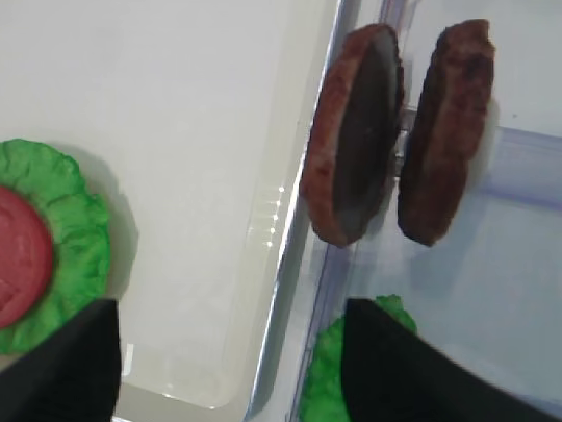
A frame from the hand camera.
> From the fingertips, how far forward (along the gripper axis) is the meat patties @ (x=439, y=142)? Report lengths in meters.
0.064
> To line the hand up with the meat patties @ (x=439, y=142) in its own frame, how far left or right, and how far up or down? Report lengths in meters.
right 0.070 and up 0.032
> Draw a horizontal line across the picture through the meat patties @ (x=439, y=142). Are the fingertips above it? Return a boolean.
False
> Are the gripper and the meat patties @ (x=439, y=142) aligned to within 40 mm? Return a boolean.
False
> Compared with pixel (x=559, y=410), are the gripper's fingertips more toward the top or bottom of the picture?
Top
